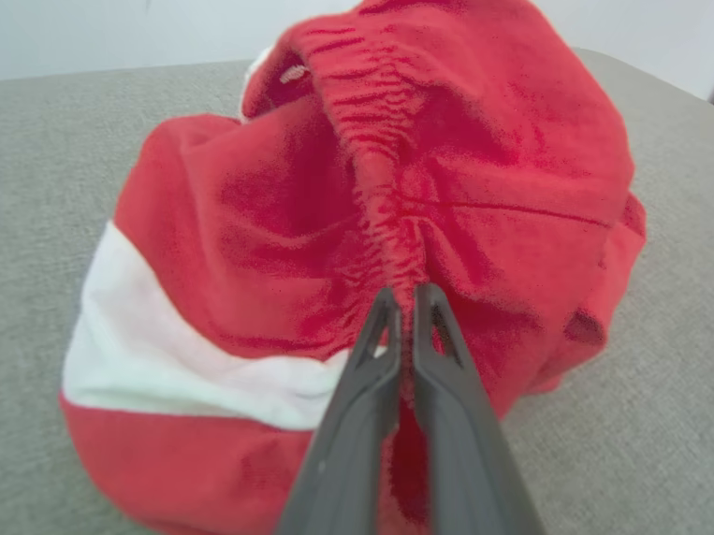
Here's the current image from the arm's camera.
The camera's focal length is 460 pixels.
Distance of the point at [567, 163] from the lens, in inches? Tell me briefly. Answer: Close to 4.7 in.
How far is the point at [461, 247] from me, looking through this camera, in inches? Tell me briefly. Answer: Estimated at 4.6 in.
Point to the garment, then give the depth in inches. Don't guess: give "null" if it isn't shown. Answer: [458, 172], 4.6 in
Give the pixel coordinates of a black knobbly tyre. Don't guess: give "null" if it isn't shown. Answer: null
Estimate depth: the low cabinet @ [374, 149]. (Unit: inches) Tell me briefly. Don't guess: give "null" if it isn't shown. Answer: null
